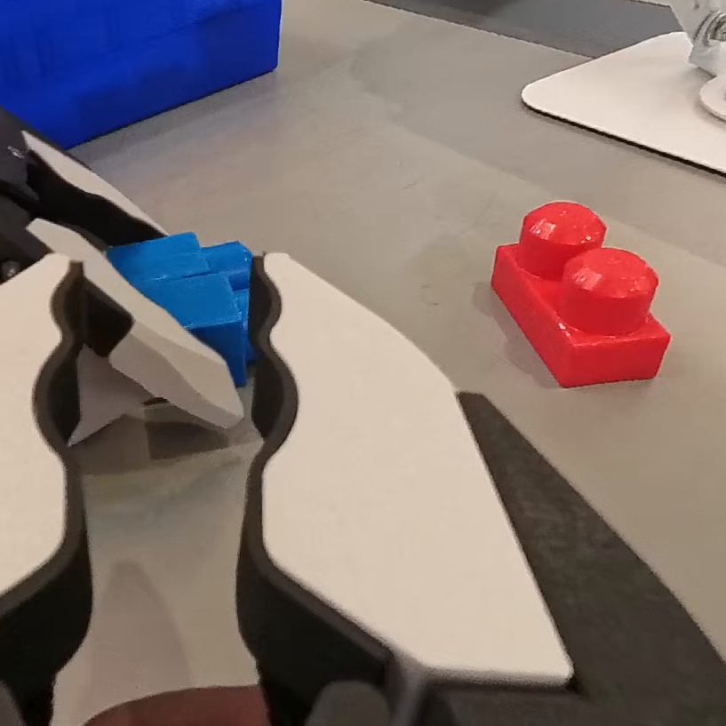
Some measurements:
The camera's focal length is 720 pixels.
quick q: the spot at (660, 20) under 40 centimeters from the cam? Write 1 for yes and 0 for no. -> 0
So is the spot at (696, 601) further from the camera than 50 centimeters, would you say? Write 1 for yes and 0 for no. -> 0
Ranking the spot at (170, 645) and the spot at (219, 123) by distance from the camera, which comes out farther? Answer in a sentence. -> Between the spot at (170, 645) and the spot at (219, 123), the object deeper in the scene is the spot at (219, 123).
